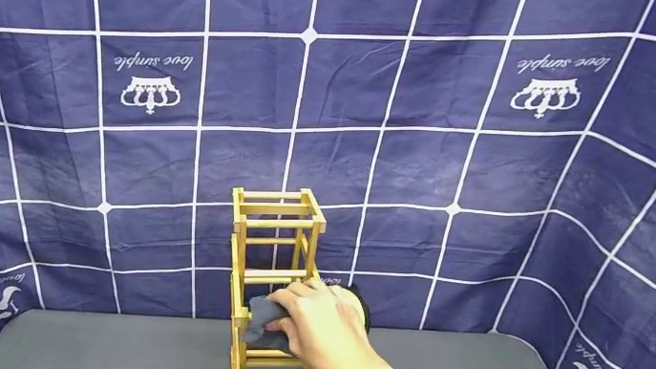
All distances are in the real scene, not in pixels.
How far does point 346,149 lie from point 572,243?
1.299ft

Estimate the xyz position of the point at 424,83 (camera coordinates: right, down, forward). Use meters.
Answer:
(0.148, -0.177, 0.739)

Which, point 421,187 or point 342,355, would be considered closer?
point 342,355

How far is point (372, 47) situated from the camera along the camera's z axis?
68.1cm

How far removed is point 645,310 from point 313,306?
0.453 meters

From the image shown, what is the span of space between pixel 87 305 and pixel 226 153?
46.9 cm

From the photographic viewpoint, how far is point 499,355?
34.65 inches

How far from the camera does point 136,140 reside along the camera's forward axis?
2.156 ft

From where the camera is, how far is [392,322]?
0.914m

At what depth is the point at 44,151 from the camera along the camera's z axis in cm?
62.3

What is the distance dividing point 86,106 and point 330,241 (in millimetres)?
485

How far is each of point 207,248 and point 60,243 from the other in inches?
10.62

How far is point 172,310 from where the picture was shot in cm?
84.6

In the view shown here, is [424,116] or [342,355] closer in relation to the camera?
[342,355]

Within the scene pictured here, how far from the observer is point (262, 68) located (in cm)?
65.2

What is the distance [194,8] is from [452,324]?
0.785 meters

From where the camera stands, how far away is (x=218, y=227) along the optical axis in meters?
0.785

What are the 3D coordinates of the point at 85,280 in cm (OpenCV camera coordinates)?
(-47.0, 20.9, 78.6)

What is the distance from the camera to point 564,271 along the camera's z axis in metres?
0.812

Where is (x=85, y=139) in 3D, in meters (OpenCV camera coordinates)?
(-0.375, -0.079, 0.628)
